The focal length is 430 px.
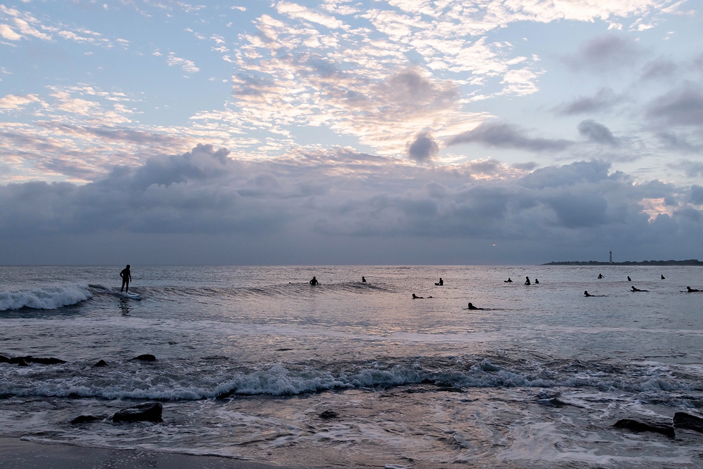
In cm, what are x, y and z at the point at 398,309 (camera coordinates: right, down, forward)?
(323, 509, 2933)

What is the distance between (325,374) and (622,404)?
6.54 meters

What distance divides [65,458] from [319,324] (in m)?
15.1

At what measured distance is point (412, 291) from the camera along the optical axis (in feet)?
169

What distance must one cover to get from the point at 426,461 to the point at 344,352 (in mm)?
7743

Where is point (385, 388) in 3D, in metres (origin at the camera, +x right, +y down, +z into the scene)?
(0.81, 3.62, 10.12)

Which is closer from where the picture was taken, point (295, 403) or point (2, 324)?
point (295, 403)

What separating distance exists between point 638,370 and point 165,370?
12.5m

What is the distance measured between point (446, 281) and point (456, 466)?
74.7 meters

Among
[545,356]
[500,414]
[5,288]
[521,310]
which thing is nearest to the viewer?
[500,414]

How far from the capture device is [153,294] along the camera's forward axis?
118 feet

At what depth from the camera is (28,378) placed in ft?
32.4

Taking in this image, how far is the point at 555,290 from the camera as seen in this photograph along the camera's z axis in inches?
2002

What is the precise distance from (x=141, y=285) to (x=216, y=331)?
44.2 metres

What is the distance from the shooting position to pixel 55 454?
5.98 metres

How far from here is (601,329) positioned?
64.5 feet

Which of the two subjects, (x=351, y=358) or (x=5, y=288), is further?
(x=5, y=288)

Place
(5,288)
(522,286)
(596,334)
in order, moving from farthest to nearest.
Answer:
(522,286) > (5,288) > (596,334)

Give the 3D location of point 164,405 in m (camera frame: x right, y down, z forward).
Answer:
(-3.76, 3.43, 8.63)

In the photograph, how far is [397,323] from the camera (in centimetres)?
2161

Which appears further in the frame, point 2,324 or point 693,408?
point 2,324

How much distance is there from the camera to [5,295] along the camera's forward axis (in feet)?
80.8

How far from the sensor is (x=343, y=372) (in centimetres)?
1089
